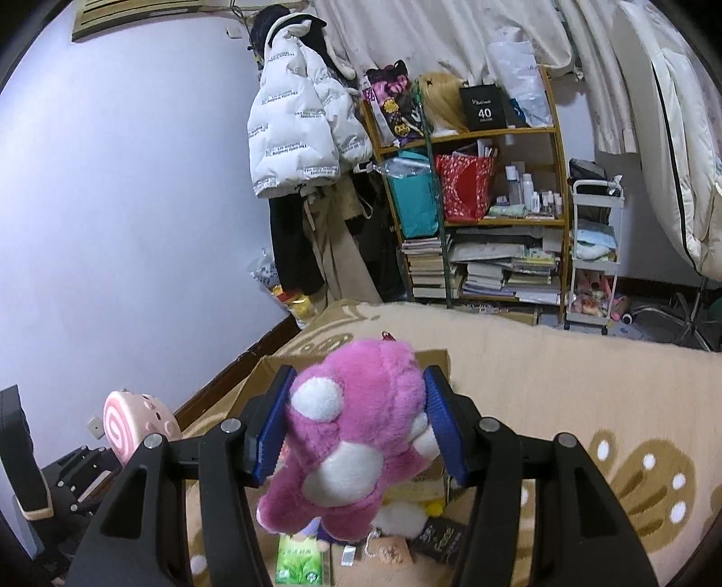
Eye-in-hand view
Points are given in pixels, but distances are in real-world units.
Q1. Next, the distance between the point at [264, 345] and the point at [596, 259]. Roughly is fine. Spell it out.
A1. one hundred fifty-one centimetres

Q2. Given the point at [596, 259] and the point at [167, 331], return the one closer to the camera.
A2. the point at [596, 259]

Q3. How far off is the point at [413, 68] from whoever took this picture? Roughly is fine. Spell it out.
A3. eighty-five centimetres

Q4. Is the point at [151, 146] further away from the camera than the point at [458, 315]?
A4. yes

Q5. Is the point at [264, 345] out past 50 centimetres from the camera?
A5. yes

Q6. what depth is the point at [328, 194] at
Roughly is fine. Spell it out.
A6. one hundred seven centimetres

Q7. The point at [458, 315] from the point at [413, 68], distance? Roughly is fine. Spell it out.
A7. one hundred four centimetres

